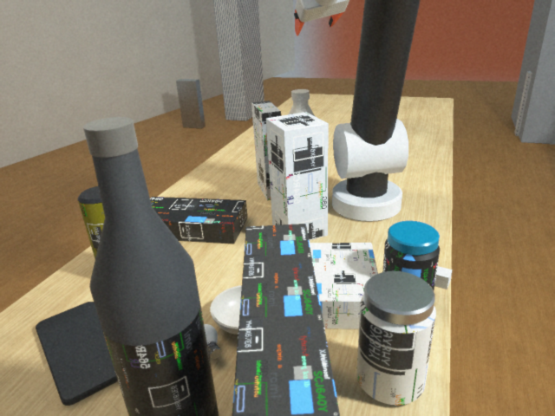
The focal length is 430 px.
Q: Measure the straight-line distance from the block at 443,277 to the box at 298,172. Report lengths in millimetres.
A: 249 mm
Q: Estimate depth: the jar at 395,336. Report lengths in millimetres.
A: 381 mm
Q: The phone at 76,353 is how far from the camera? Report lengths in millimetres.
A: 498 mm
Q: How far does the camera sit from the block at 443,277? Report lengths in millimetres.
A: 574 mm
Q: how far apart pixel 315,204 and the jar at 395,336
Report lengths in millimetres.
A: 326 mm
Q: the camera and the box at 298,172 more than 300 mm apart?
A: yes
